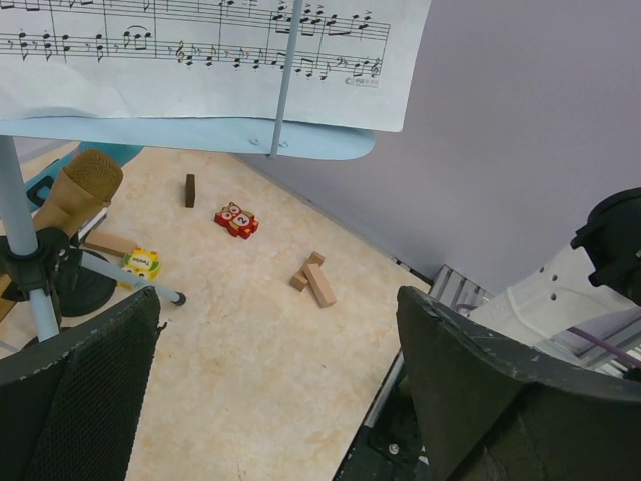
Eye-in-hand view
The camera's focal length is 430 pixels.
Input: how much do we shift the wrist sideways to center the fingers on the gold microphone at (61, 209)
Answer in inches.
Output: Left by 7.2 inches.
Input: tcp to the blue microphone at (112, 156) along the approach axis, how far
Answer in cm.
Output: 22.8 centimeters.
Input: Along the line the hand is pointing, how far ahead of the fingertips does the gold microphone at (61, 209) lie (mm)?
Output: 171 millimeters.
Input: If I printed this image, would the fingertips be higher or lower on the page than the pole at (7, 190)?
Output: Lower.
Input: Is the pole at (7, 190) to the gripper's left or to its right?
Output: Left.
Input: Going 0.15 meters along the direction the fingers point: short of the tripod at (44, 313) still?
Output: No.
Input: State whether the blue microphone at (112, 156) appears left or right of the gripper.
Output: Left.
